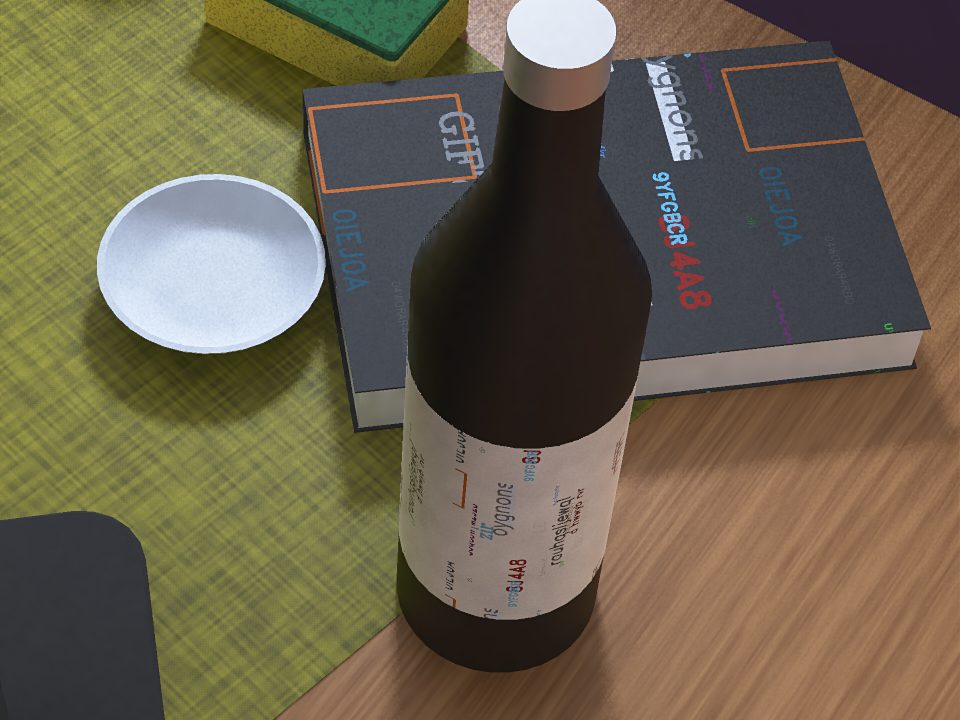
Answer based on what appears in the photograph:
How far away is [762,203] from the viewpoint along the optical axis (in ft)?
3.14

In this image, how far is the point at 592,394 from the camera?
0.72 m

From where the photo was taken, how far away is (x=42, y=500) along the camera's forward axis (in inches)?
34.91

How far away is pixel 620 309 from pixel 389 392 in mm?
209

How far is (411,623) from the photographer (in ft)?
2.82

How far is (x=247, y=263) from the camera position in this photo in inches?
37.56

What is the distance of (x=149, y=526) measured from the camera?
883mm

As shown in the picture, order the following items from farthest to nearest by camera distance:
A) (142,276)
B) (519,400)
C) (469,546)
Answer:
1. (142,276)
2. (469,546)
3. (519,400)

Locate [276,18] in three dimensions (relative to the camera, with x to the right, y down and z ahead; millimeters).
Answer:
(-89, -149, 1005)

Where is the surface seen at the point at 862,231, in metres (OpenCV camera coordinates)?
(0.157, -0.053, 0.950)

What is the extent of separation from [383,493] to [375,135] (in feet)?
0.53

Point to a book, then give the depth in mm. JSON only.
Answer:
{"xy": [692, 186], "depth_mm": 959}

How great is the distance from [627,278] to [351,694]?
22.4 cm

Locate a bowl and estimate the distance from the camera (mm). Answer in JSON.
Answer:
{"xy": [211, 263], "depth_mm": 953}

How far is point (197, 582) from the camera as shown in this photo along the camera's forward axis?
86.9cm

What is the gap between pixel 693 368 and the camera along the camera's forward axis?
0.92 meters

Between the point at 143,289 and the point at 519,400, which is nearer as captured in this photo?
the point at 519,400

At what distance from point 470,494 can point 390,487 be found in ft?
0.47

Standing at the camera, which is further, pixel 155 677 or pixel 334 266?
pixel 334 266
